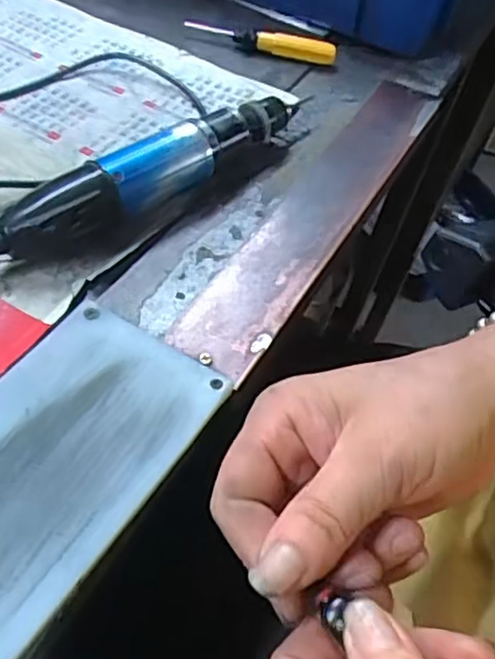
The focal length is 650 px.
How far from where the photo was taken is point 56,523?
0.263 metres

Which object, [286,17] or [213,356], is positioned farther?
[286,17]

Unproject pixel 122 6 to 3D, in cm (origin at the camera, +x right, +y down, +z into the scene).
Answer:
(-11.1, -28.5, 57.1)

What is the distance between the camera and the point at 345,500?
0.205 metres

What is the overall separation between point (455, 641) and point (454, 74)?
0.481 metres

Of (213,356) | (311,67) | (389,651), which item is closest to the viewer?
(389,651)

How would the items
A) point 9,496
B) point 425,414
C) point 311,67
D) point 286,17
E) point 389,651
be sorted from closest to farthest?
point 389,651 → point 425,414 → point 9,496 → point 311,67 → point 286,17

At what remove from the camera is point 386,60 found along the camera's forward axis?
1.804ft

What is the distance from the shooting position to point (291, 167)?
44.7cm

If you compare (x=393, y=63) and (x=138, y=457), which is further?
(x=393, y=63)

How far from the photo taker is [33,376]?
308 mm

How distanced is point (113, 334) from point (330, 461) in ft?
0.512

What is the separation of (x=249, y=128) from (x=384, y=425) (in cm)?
26.8

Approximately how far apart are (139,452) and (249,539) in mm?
91

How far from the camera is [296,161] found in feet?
1.488

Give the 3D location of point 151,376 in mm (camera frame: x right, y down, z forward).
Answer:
(-48, 23, 316)

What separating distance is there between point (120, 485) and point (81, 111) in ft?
0.990

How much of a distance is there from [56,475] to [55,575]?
0.043 meters

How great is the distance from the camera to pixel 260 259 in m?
0.383

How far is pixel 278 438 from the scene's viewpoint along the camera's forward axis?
0.738 feet

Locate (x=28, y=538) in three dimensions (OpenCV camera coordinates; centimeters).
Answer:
(-8.9, 8.5, 25.6)

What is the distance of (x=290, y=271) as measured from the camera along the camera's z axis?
0.378 meters
